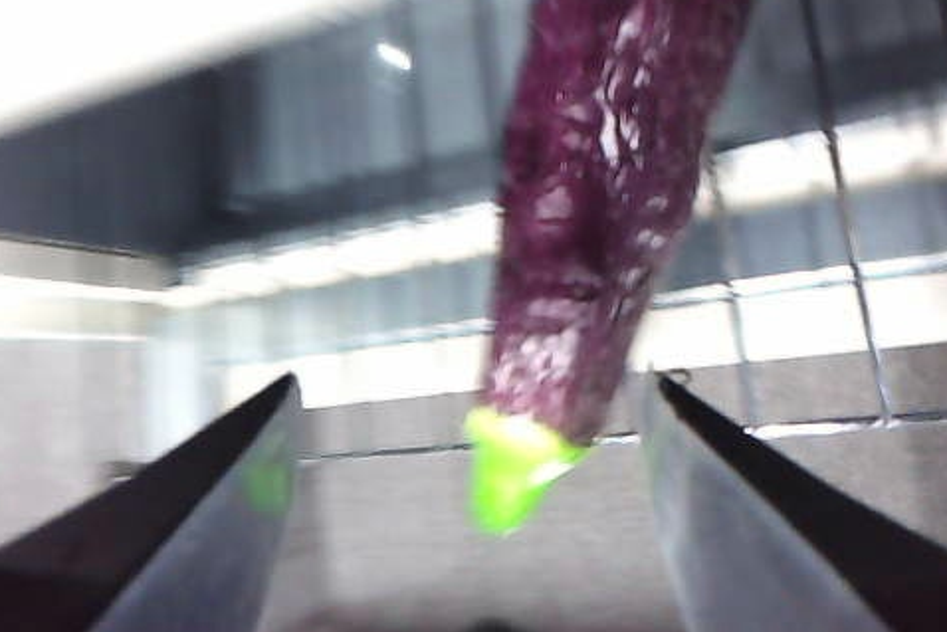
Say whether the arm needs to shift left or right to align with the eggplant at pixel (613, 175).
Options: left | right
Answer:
right
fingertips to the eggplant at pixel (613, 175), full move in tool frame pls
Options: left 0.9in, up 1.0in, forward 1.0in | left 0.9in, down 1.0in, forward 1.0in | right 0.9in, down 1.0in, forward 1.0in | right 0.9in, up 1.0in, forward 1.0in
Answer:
right 0.9in, up 1.0in, forward 1.0in
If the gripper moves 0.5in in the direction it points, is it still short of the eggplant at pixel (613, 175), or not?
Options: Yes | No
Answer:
Yes
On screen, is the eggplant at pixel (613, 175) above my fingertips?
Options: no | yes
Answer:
yes
